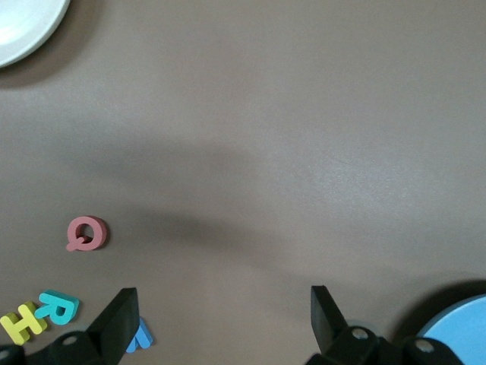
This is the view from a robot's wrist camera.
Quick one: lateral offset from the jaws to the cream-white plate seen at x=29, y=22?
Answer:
17.8 centimeters to the left
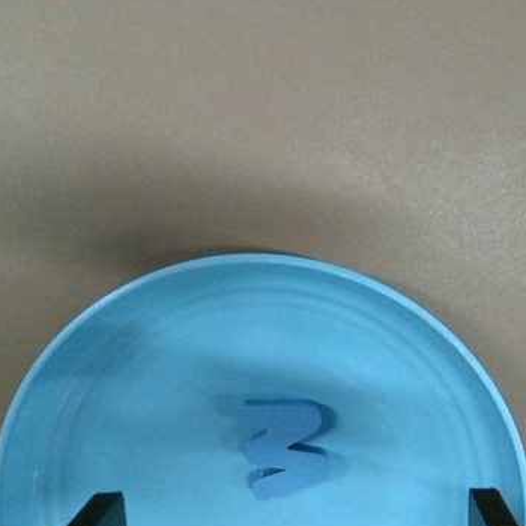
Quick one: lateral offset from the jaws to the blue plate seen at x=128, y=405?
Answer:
6.9 centimeters to the left
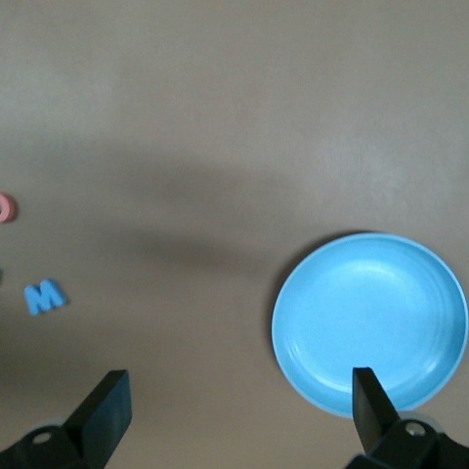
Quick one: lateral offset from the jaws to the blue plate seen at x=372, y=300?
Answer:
12.4 centimeters to the right
